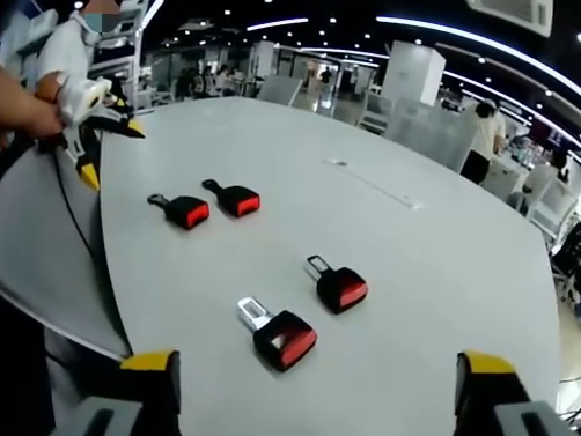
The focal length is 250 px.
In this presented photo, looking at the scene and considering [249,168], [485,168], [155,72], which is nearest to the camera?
[249,168]

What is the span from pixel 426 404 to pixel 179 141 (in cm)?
88.7

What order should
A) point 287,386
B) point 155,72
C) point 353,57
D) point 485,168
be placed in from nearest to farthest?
point 287,386
point 485,168
point 155,72
point 353,57

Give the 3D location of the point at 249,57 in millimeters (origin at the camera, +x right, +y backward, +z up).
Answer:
(-1182, -5630, 4458)

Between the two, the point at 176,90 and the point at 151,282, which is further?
the point at 176,90

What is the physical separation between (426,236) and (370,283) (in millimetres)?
207

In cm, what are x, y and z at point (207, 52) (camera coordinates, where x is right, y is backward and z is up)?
(-223.0, -515.2, 444.9)

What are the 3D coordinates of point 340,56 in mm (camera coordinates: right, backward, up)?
(1356, -5962, 4827)

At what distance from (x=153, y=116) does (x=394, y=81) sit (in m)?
5.070

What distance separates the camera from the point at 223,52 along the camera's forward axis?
5363mm

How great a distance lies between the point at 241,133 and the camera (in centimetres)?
84.8

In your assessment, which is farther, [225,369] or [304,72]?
[304,72]

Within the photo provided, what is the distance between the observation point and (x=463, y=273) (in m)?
0.349

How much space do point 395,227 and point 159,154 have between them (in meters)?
0.652

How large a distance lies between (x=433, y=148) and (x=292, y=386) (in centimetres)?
113.5

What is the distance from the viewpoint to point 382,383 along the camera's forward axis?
0.632 feet

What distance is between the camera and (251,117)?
112.5 centimetres

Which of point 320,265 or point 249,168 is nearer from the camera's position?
point 320,265

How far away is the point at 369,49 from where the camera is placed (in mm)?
5375

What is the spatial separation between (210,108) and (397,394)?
154.3cm

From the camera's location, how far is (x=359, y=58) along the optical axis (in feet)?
18.632

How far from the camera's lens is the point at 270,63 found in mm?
5934

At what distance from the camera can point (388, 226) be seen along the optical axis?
0.439 m
